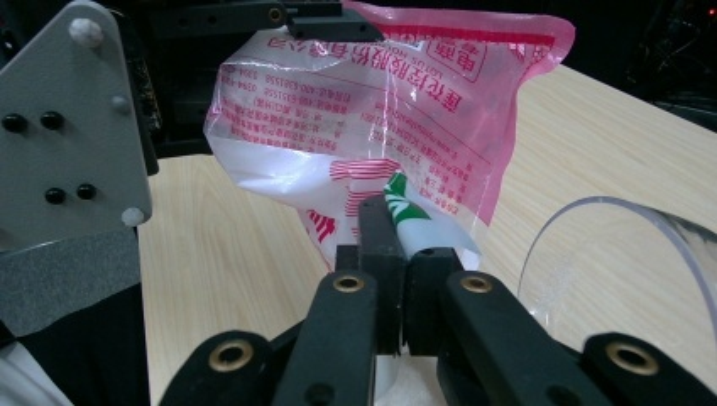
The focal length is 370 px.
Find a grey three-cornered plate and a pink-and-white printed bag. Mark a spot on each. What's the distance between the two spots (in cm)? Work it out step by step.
Grey three-cornered plate: at (71, 127), depth ≈ 8.6 cm
Pink-and-white printed bag: at (372, 109), depth ≈ 14.8 cm
Difference in the image plane ≈ 7.6 cm
Depth difference = 14.8 - 8.6 = 6.2 cm
Distance = √(difference in the image plane² + depth difference²) = √(7.6² + 6.2²) = 9.8 cm
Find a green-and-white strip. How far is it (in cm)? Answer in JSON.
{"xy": [405, 210], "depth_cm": 10.2}
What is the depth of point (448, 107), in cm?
15.2
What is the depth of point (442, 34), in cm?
15.5
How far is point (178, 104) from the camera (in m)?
0.14
